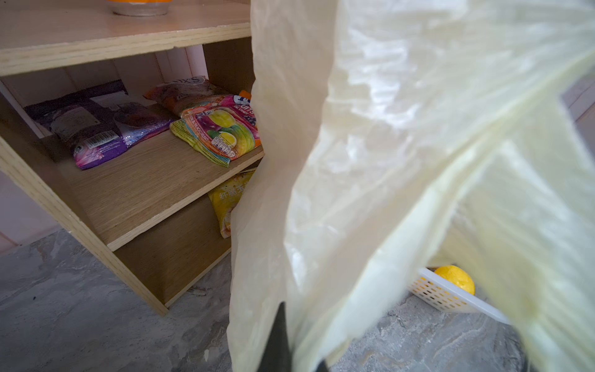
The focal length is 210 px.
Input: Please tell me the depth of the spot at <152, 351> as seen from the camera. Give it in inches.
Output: It's about 11.4 inches away.
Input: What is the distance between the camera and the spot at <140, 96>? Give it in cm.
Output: Looks like 41.0 centimeters.
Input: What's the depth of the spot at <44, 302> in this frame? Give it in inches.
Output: Maybe 12.7 inches.
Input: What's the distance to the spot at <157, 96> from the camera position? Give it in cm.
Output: Maybe 38.5 centimeters.
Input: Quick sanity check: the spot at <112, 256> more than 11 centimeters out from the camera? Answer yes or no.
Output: Yes
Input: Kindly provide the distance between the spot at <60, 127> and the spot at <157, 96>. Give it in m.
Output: Looks like 0.143 meters.
